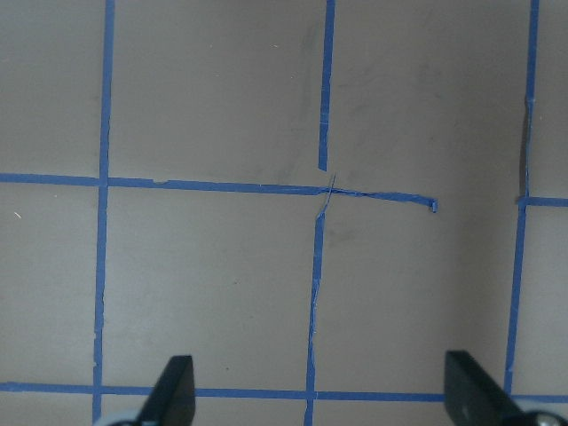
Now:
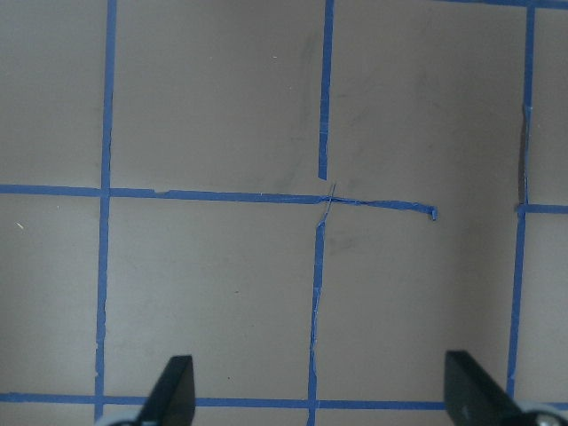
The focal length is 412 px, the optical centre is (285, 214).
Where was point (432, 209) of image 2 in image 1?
[432, 201]
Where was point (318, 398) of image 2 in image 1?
[316, 389]
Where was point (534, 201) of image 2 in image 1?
[535, 194]
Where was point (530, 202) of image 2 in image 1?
[531, 195]
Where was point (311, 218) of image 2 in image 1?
[311, 210]
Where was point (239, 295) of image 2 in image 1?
[238, 286]
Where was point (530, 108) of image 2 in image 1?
[532, 100]
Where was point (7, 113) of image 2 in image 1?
[4, 101]
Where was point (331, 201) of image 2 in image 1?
[331, 192]
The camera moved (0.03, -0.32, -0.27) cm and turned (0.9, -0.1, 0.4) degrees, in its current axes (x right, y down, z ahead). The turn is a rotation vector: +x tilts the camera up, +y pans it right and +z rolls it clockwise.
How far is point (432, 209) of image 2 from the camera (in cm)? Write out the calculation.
Match in image 1: (432, 201)
Lens distortion: small
With the camera's turn undone = (432, 201) rotated by (-0.9, 0.1, -0.4) degrees = (433, 206)
Disparity in y = 206 - 209 = -3 px, too small to triangulate
Estimated depth ≈ 48.0 cm
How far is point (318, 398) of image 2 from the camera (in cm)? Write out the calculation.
Match in image 1: (316, 389)
Lens distortion: small
With the camera's turn undone = (316, 389) rotated by (-0.9, 0.1, -0.4) degrees = (318, 396)
Disparity in y = 396 - 398 = -2 px, too small to triangulate
Estimated depth ≈ 48.3 cm
